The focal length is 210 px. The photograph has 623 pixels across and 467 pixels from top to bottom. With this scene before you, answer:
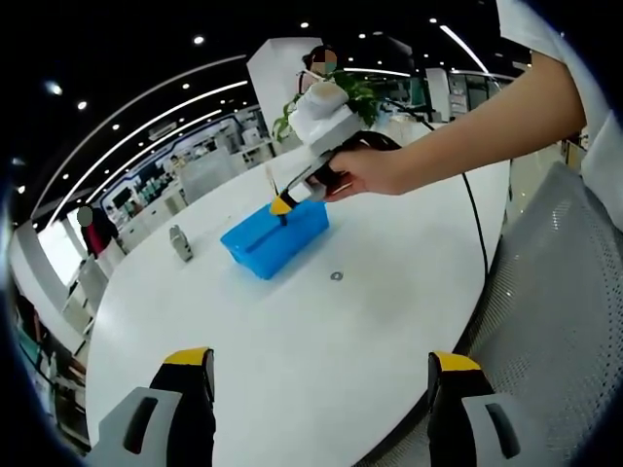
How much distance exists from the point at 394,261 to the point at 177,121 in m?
5.745

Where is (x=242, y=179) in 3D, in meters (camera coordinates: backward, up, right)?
(-0.884, 0.349, -0.383)

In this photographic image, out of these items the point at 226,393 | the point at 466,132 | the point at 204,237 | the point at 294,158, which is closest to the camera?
the point at 466,132

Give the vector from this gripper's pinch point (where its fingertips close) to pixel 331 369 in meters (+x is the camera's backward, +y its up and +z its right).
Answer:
(-0.061, -0.055, 0.005)

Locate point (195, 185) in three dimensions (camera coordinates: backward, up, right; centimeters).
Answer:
(-138.0, 55.0, -104.6)

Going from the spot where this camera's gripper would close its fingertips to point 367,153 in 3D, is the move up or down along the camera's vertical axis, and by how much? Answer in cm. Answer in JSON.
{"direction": "up", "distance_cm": 16.9}

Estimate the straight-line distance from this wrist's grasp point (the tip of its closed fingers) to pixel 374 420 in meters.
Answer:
0.094

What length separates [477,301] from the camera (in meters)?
0.180

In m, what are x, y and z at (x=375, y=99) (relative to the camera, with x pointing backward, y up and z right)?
(-0.574, 0.553, 0.189)

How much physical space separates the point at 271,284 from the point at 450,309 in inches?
9.41

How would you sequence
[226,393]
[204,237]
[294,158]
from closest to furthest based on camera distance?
[226,393] < [204,237] < [294,158]

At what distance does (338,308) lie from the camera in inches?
9.09

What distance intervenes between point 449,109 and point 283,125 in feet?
21.199

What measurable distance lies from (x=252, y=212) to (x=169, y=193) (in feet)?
8.308

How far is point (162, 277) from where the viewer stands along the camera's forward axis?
1.326ft

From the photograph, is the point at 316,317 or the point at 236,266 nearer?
the point at 316,317

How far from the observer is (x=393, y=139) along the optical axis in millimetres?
558

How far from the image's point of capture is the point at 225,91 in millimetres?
3537

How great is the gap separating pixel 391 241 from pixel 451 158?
15.6 cm

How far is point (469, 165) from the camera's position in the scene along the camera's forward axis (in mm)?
167

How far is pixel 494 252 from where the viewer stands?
0.716ft

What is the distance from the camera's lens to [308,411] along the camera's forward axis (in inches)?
5.80

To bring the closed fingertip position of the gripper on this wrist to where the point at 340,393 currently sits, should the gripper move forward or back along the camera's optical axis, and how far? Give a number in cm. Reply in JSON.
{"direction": "forward", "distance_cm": 4.0}

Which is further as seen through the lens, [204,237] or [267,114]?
[267,114]

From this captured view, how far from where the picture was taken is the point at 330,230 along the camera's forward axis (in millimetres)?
358

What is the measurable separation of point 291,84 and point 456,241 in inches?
128.87

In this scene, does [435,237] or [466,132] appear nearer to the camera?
[466,132]
